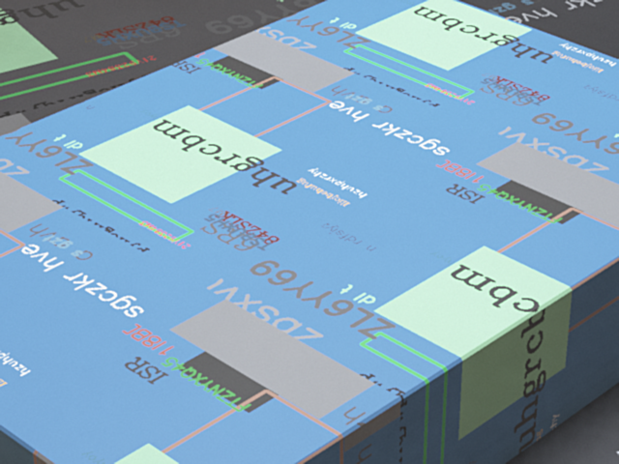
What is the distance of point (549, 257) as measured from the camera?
0.52 m

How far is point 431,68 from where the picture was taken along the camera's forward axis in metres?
0.63

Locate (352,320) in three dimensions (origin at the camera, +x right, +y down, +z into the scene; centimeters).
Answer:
(1.2, 2.5, 48.7)

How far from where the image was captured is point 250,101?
23.83 inches

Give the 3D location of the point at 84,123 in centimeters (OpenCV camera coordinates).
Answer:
(-7.8, -3.8, 59.1)

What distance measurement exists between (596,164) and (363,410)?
0.509ft

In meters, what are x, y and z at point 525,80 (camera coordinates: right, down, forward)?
(0.078, -0.055, 0.618)

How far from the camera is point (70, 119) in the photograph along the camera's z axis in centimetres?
59.4

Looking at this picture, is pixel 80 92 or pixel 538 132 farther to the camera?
pixel 80 92

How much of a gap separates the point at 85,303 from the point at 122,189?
66 mm

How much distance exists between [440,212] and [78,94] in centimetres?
23.7

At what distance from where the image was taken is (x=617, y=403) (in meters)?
0.54

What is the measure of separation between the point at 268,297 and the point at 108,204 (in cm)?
7.5

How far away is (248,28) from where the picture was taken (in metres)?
0.78

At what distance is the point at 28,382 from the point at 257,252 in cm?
8.9

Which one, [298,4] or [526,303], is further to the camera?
[298,4]

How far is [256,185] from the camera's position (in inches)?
21.81

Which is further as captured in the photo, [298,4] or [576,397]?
[298,4]

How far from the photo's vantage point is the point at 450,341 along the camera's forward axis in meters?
0.48

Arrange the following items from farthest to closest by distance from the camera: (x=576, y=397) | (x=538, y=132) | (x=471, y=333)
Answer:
(x=538, y=132)
(x=576, y=397)
(x=471, y=333)

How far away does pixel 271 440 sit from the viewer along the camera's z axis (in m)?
0.44

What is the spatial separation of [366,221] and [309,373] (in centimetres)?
8.2

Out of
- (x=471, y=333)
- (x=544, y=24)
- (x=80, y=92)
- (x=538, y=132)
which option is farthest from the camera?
(x=544, y=24)
